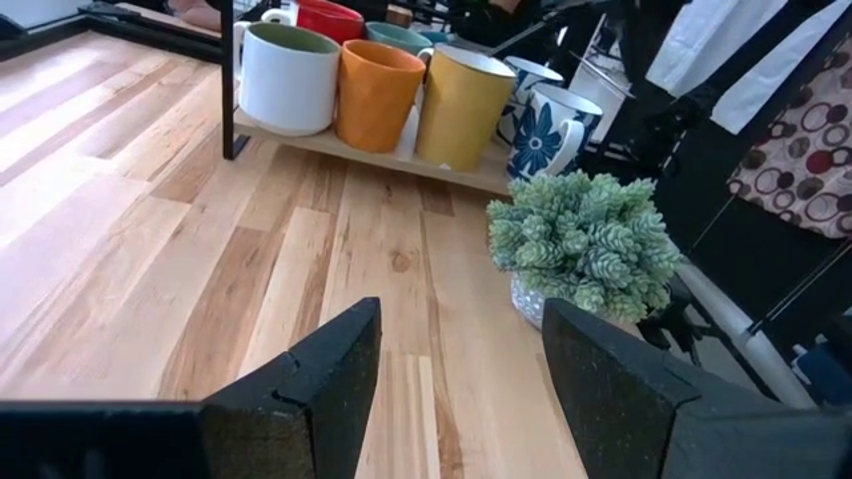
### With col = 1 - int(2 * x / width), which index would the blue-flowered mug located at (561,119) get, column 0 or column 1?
column 0

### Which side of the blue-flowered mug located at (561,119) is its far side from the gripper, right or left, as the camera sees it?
right

